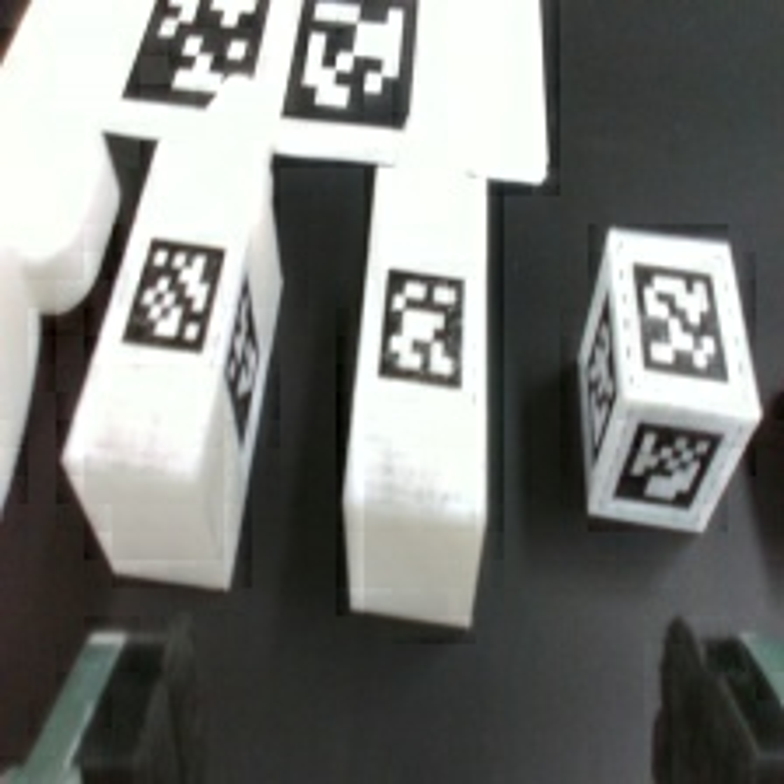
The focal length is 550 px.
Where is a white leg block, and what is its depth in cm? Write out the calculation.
Position in the image: (414, 495)
Opposite edges: (355, 397), (484, 397)
Apparent size = 484 − 355 = 129 px
True size ≈ 3.0 cm
Distance from the camera = focal length × true size ÷ apparent size = 550 × 3.0 ÷ 129 = 12.8 cm
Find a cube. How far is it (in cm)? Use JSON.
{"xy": [666, 390], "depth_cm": 12.8}
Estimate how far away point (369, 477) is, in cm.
11.9
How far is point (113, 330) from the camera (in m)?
0.13
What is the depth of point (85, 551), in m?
0.15
